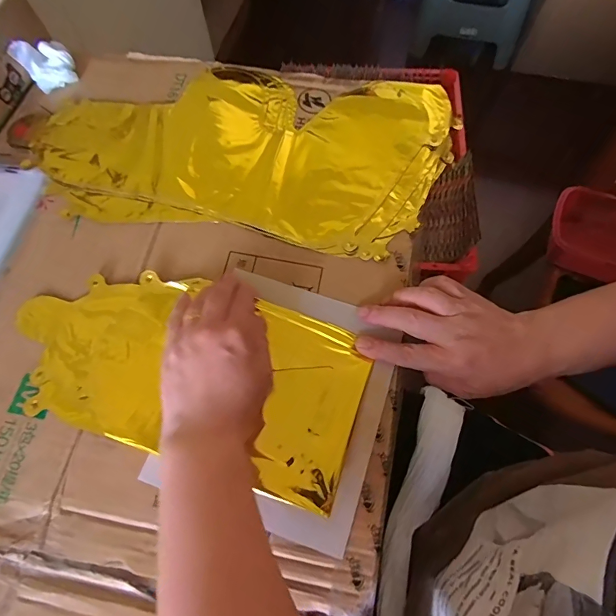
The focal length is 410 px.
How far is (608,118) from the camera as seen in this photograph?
160.2 cm

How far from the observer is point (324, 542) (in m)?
0.30

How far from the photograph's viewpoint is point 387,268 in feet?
1.25

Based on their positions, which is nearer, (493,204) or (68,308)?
(68,308)

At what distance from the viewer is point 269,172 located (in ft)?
1.37

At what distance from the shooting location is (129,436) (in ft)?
1.05

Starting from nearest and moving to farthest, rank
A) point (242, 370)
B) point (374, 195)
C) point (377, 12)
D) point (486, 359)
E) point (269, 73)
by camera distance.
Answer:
point (242, 370) → point (486, 359) → point (374, 195) → point (269, 73) → point (377, 12)

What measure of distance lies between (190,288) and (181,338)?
0.253 feet

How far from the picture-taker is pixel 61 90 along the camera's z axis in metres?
0.48

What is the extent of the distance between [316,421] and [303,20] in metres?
1.74

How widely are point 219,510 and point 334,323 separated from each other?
0.18 metres

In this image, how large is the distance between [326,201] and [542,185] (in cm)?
141.1

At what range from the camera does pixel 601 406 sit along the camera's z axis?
0.67 m

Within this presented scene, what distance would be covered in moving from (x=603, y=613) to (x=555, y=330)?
0.18m

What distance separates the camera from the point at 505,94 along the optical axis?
1.72 meters

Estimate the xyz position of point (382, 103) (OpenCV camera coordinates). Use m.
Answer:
(0.083, -0.227, 0.454)

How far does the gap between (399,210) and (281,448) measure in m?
0.25

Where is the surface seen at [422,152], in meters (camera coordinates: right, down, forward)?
(0.121, -0.164, 0.430)

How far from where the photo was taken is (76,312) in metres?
0.36

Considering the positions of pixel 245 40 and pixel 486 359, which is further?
pixel 245 40

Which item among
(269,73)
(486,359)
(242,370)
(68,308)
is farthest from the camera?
(269,73)

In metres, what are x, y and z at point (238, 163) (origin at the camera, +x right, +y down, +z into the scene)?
(-0.072, -0.150, 0.425)

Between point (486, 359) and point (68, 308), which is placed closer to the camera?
point (486, 359)
